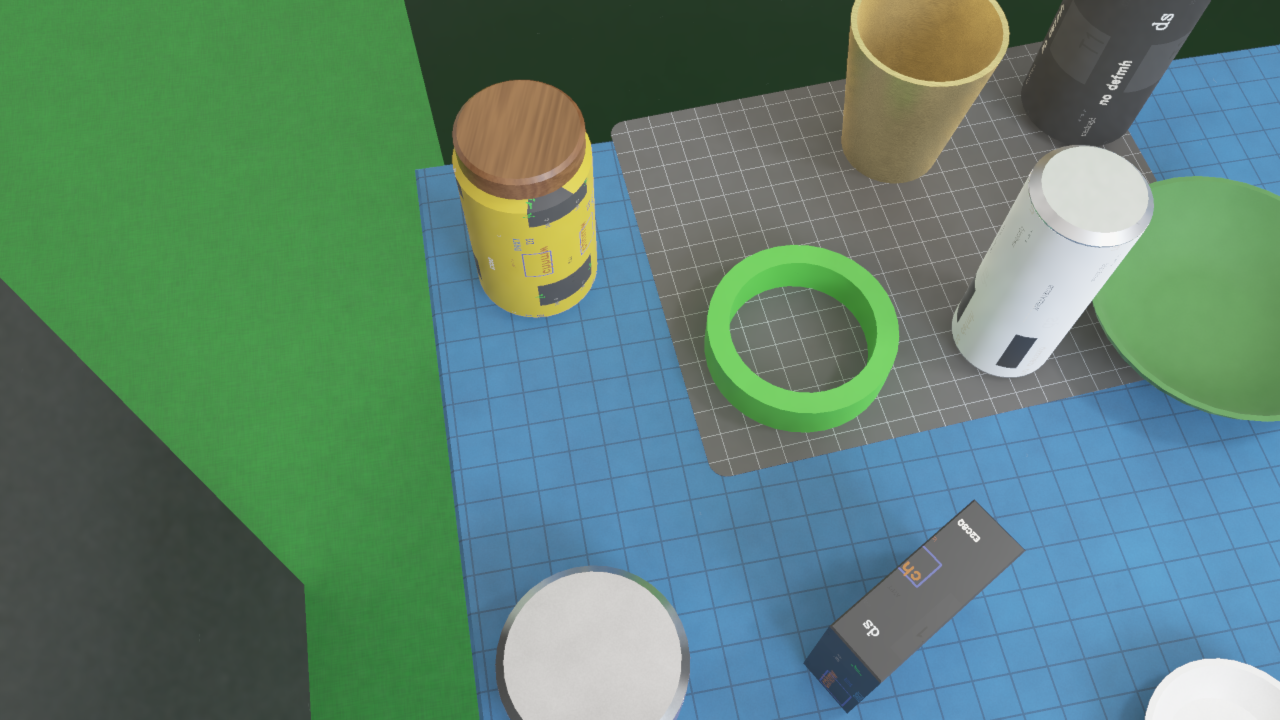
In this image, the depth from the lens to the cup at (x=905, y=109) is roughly 55.9 cm.
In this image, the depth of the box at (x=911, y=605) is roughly 44.3 cm.
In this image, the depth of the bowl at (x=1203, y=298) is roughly 59.1 cm.
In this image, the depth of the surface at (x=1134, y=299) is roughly 59.1 cm.
